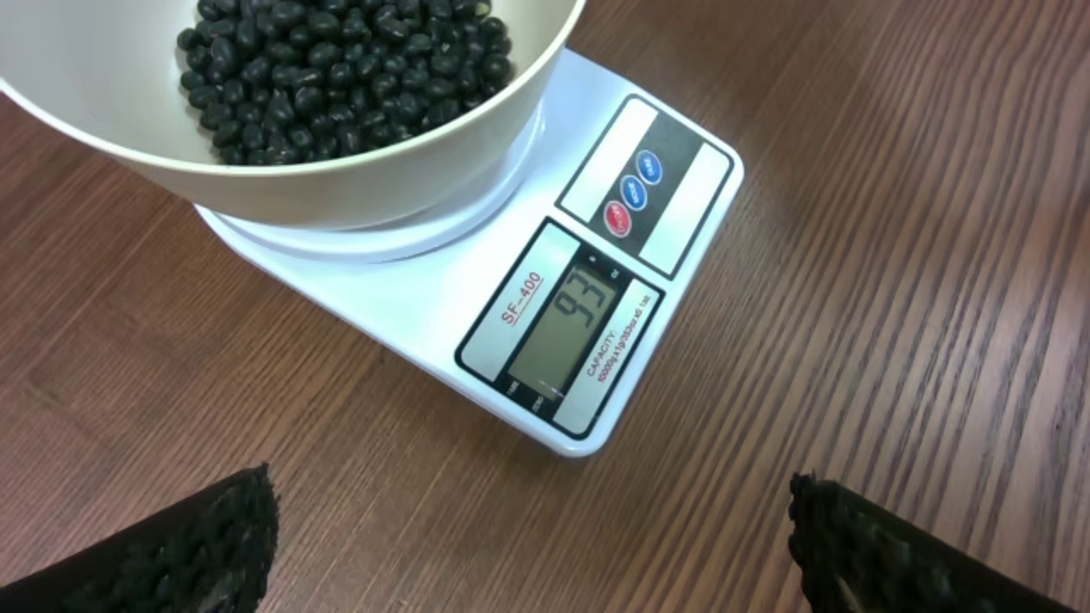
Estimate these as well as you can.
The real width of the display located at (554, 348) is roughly 2.0 centimeters.
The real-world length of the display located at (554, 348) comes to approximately 5.0 centimeters.
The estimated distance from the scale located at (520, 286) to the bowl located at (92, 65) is 15.3 centimeters.
